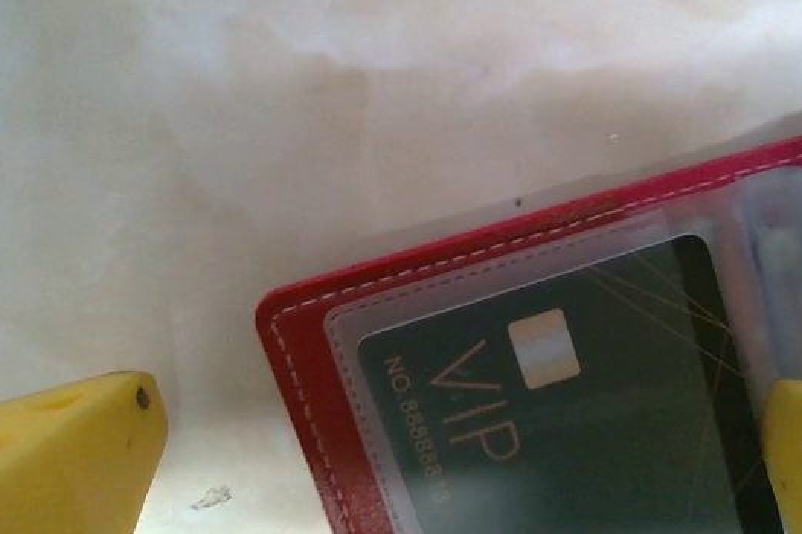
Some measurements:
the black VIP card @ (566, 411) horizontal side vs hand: Right.
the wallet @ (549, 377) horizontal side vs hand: Right.
